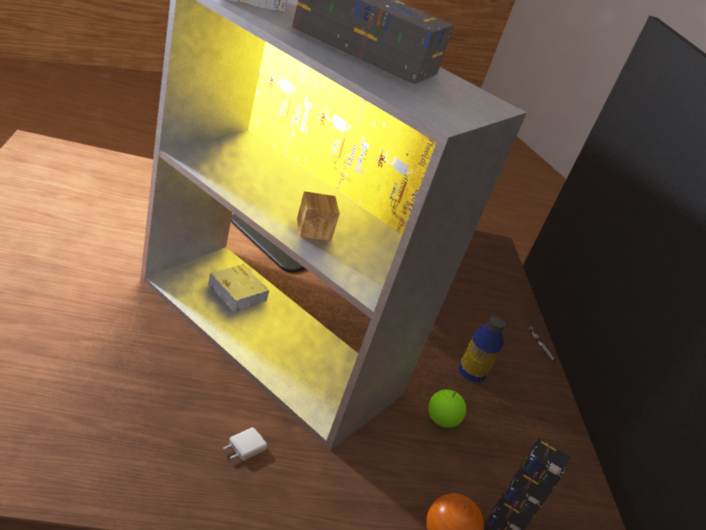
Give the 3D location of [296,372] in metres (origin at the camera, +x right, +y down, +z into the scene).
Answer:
(-0.097, 0.182, 1.155)

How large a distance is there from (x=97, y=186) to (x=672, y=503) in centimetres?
125.4

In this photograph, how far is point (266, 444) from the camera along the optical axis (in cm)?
101.4

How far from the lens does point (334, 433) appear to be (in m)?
1.034

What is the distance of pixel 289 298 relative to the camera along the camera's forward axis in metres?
1.309

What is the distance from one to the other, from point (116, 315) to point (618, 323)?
0.947 metres

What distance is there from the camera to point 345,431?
3.482 feet

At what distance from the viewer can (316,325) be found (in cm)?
126.6

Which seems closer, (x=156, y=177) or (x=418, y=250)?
(x=418, y=250)

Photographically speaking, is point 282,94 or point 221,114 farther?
point 282,94

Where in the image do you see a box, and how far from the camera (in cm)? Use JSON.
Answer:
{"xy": [238, 287], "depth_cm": 125.1}

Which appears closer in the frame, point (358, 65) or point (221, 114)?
point (358, 65)

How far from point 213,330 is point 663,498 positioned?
80.4 cm

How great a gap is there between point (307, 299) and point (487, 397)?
0.391 meters

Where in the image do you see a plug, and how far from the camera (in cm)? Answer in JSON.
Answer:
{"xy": [246, 444], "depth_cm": 100.4}

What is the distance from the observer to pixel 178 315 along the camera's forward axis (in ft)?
3.961

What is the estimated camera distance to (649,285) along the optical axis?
126.9cm

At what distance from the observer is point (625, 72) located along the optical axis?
1.507 metres

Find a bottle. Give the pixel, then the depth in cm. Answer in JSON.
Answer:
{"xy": [483, 351], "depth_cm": 123.1}

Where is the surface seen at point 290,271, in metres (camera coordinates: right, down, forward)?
(-0.128, 0.014, 1.392)
